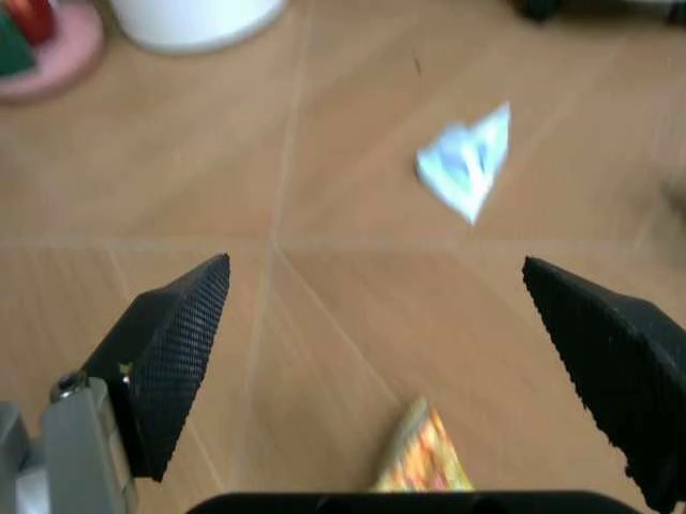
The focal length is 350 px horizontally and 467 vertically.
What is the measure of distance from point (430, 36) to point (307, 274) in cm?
41.2

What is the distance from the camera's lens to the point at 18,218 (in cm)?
43.9

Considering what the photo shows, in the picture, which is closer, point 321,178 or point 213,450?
point 213,450

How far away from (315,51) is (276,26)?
105mm

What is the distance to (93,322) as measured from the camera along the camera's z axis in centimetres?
36.5

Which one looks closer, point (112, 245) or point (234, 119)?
point (112, 245)

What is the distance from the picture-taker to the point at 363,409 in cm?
31.2

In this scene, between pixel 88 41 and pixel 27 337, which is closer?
pixel 27 337

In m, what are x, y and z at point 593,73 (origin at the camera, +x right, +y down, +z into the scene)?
(0.387, -0.212, 0.523)

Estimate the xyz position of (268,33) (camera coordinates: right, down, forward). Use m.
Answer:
(-0.130, -0.304, 0.622)

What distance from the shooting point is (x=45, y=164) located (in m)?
0.486

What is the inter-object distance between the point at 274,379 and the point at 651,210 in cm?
44.9

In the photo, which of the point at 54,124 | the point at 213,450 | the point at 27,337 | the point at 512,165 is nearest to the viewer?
the point at 213,450

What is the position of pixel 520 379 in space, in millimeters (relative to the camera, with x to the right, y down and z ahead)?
(166, 84, 317)

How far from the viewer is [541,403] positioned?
0.306 m

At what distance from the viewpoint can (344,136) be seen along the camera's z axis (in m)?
0.483

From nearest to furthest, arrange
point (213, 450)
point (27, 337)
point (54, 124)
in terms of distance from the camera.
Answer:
point (213, 450)
point (27, 337)
point (54, 124)

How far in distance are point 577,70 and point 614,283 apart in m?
0.303

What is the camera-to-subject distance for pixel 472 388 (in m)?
0.315

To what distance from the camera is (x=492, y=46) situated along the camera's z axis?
568 mm

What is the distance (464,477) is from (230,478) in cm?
19.1

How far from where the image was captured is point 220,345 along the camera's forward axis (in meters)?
0.346

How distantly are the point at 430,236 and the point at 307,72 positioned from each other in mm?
306
